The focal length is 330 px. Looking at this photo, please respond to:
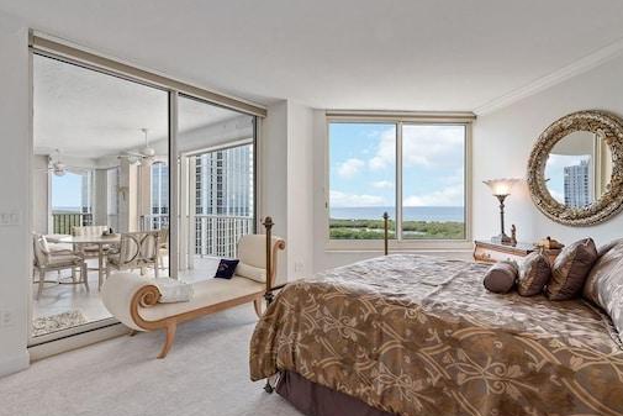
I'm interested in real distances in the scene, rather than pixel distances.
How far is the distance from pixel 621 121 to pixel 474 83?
1.33m

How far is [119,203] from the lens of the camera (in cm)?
342

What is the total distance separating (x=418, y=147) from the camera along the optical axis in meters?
5.10

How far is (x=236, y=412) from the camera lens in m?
1.99

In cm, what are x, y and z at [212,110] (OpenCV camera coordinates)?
(-129, -126, 423)

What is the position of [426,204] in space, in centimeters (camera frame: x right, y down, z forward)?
(171, -6, 512)

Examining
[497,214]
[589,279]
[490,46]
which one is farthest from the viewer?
[497,214]

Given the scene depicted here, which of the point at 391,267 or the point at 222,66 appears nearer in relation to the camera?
the point at 391,267

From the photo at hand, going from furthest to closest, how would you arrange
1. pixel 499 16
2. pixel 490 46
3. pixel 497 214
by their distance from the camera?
pixel 497 214 → pixel 490 46 → pixel 499 16

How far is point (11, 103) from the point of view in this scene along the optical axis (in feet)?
7.59

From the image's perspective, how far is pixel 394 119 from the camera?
4967 millimetres

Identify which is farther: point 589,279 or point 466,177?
point 466,177

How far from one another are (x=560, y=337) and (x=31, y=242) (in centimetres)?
331

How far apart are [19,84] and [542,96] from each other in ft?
16.2

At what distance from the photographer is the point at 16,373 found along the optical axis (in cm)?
232

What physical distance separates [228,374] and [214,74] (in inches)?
112

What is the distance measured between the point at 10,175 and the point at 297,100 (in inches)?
125

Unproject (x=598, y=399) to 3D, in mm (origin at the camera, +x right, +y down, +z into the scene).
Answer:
(963, 642, 1188)

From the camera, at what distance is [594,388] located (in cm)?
120

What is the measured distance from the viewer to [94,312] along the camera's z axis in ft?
10.2

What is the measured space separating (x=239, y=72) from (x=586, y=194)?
3.58 meters

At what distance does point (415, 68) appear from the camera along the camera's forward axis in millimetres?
3340

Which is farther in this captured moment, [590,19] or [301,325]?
[590,19]
